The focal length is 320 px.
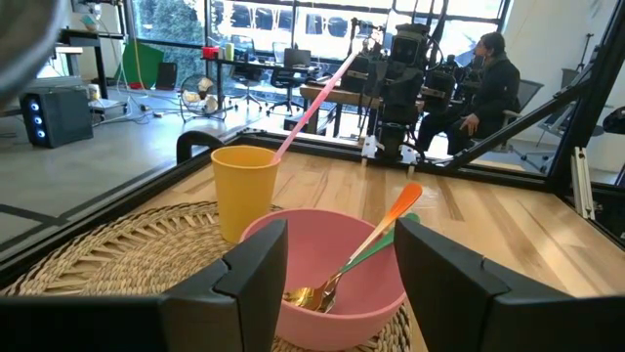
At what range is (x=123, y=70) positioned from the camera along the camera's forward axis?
14.567 ft

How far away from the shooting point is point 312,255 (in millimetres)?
339

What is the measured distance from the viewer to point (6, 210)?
1967 millimetres

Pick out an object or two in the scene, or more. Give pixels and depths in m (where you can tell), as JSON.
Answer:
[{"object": "orange handle", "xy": [376, 233], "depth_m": 0.311}, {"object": "bowl", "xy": [329, 271]}, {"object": "pink straw", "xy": [314, 106]}, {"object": "person", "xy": [484, 83]}]

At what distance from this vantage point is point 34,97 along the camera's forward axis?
2.85 metres

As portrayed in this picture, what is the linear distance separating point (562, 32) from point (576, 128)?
392.1 centimetres

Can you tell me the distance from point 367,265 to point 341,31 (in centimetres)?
432.1

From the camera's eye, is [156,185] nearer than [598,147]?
Yes

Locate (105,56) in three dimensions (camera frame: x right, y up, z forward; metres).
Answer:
(-2.811, 1.651, 4.208)

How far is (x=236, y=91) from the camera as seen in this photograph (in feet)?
14.88

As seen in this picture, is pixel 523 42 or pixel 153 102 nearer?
pixel 523 42

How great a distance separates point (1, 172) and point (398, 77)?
126.60 inches

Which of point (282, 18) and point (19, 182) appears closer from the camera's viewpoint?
point (19, 182)

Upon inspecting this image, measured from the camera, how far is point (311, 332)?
0.721ft

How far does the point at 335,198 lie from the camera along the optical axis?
0.55 meters

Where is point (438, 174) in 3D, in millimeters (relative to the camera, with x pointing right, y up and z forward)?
(286, 10, 726)

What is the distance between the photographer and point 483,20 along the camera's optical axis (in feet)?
12.08

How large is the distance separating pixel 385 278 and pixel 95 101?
4.61m
